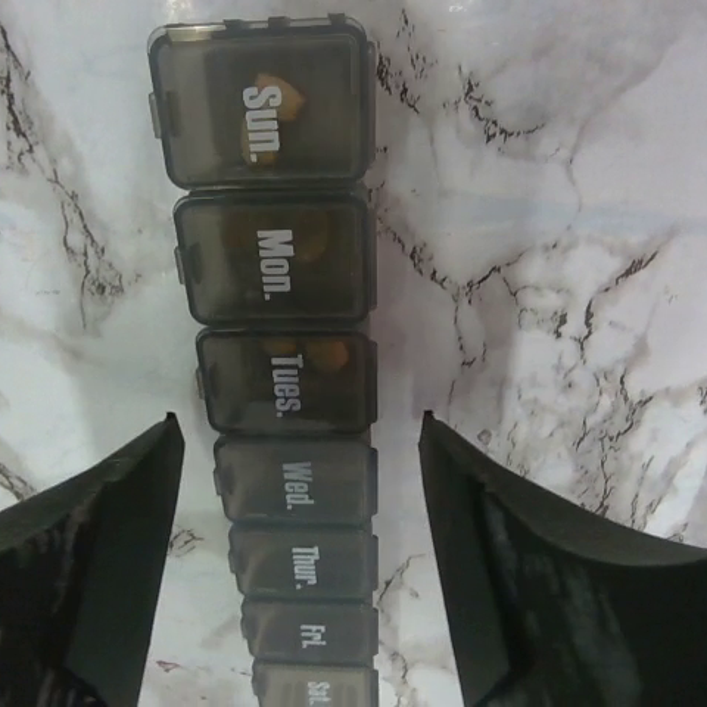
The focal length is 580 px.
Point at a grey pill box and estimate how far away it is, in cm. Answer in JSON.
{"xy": [265, 103], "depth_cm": 10.2}
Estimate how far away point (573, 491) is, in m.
0.166
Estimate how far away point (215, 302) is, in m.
0.121
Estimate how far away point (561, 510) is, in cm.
8.6
